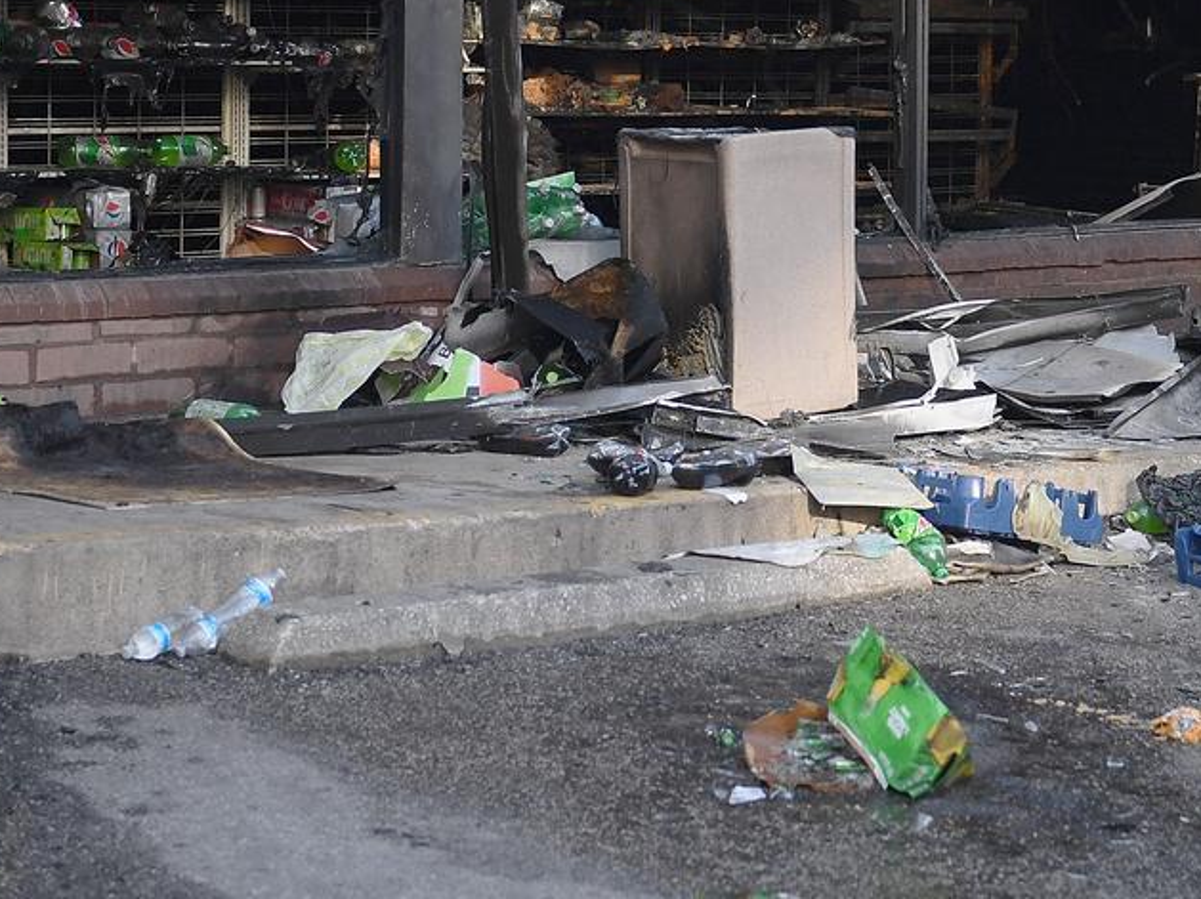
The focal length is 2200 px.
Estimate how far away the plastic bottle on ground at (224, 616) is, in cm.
581.6
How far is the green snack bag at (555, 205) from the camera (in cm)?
930.9
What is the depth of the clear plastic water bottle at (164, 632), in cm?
570.7
